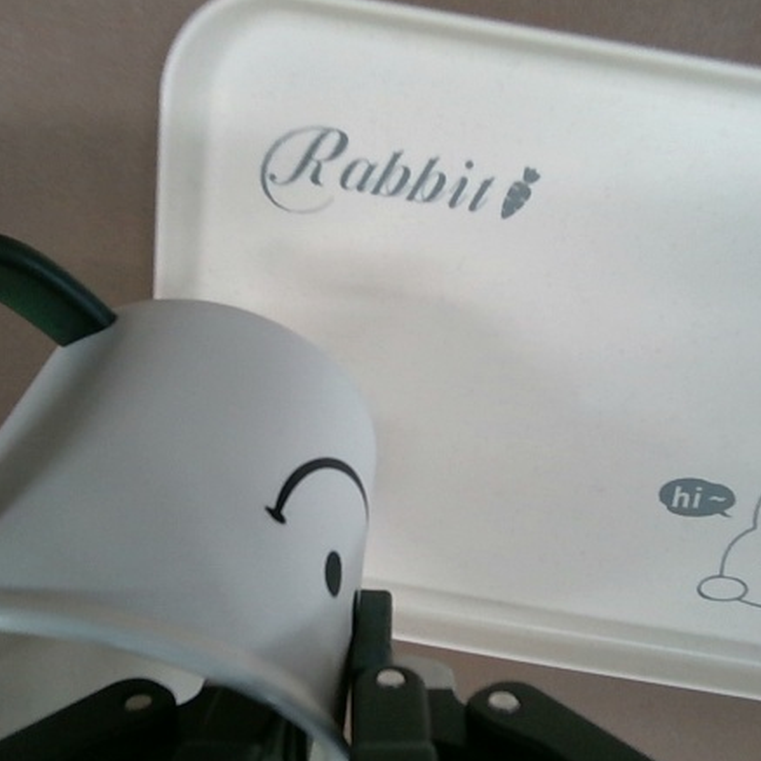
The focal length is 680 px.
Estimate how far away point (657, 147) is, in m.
0.21
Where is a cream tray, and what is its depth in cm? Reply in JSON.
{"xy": [603, 319], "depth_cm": 22.8}
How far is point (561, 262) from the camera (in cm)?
22.2
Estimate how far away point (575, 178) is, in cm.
21.1
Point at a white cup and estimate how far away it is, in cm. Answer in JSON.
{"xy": [152, 495], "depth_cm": 11.3}
